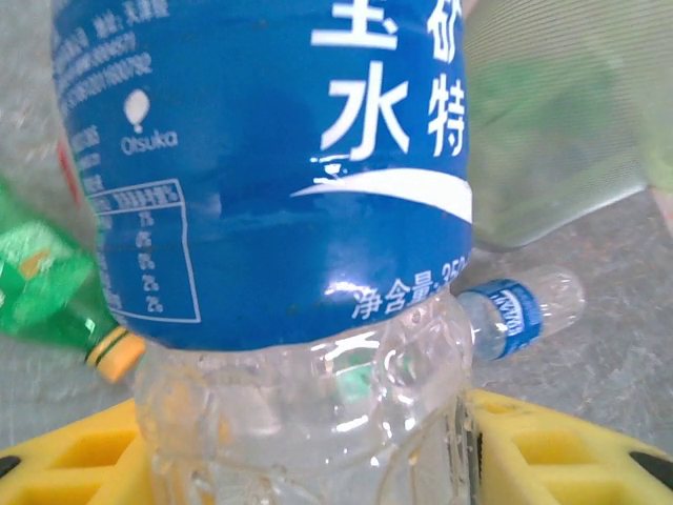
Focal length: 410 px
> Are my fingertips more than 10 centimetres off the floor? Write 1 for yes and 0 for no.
1
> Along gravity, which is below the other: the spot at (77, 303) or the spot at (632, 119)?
The spot at (77, 303)
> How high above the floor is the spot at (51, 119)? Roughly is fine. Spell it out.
Zero centimetres
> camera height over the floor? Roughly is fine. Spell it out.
Thirty centimetres
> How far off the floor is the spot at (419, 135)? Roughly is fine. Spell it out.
Twenty-six centimetres
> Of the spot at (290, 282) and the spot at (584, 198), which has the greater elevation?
The spot at (290, 282)
